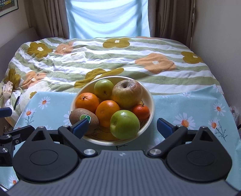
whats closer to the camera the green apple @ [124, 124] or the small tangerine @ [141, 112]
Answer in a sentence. Comparing the green apple @ [124, 124] and the small tangerine @ [141, 112], the smaller distance from the camera belongs to the green apple.
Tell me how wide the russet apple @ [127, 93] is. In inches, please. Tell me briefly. In reality, the russet apple @ [127, 93] is 2.7 in wide.
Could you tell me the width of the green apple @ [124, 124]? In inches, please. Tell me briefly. The green apple @ [124, 124] is approximately 2.1 in in width.
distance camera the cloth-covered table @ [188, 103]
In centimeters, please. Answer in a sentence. The camera is separated from the cloth-covered table @ [188, 103] by 28.6 cm.
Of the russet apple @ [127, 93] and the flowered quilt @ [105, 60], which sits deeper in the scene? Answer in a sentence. In this photo, of the russet apple @ [127, 93] and the flowered quilt @ [105, 60], the more distant one is the flowered quilt.
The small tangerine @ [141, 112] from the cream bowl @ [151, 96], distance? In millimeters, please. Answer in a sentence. From the small tangerine @ [141, 112] to the cream bowl @ [151, 96] it is 57 mm.
